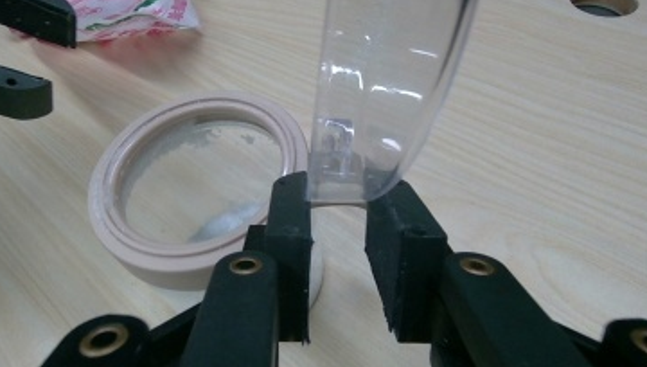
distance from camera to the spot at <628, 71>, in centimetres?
28.5 cm
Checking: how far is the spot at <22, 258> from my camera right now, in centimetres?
22.2 cm
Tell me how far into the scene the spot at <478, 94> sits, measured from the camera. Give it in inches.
11.0 in
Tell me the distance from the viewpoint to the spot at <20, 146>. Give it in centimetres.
27.7 cm
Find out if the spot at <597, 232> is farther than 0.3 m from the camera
no
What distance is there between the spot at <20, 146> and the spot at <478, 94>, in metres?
0.337 m
